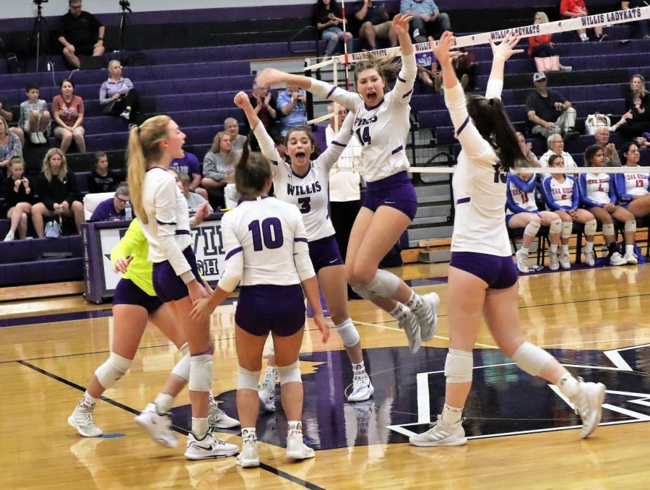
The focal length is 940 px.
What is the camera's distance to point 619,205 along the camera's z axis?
39.8ft

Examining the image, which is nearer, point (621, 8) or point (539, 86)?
point (539, 86)

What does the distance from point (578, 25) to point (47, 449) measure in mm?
5477

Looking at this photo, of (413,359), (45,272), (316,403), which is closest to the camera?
(316,403)

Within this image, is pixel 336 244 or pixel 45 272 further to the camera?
pixel 45 272

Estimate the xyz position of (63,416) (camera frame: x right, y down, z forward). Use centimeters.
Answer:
(-159, 104, 571)

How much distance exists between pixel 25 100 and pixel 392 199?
10.2 meters

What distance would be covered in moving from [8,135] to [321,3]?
6241 mm

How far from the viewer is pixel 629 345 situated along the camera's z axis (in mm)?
6754

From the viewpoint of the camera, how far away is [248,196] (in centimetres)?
445

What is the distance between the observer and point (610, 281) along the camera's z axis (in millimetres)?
10398

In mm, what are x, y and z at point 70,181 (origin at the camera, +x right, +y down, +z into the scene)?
(-3336, -838, 12312)

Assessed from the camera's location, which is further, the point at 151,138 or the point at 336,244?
the point at 336,244

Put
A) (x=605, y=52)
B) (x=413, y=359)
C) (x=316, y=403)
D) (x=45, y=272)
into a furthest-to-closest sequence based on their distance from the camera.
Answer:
(x=605, y=52), (x=45, y=272), (x=413, y=359), (x=316, y=403)

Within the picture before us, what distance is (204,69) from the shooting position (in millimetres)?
15773

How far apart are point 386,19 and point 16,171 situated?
7278 millimetres

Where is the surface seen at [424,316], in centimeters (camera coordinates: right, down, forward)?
(64, 46, 604)

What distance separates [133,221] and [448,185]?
9.61m

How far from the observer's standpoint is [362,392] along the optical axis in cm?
558

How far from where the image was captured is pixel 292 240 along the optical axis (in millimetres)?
4434

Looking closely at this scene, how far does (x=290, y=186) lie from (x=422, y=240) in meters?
8.17

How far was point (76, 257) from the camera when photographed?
1227 cm

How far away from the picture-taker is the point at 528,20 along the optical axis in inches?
719
